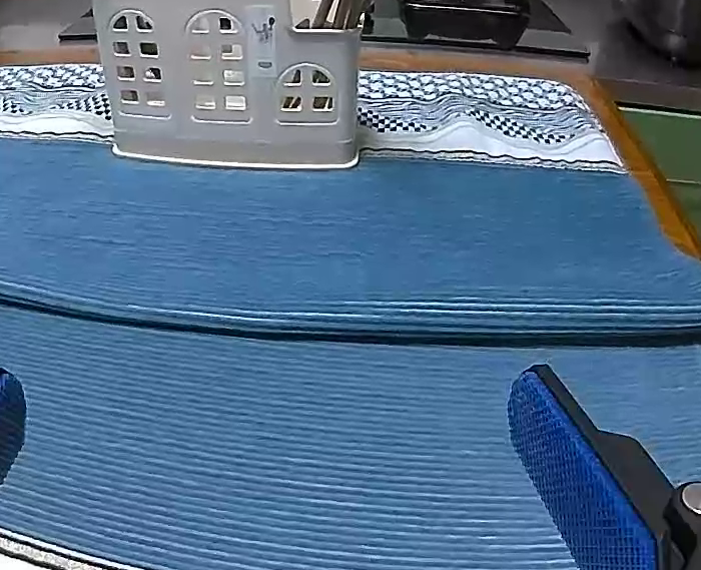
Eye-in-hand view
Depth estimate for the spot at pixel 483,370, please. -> 316 millimeters
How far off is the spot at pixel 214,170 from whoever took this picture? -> 437 millimeters
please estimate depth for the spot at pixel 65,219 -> 382 millimeters
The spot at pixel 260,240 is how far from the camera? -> 378 millimeters
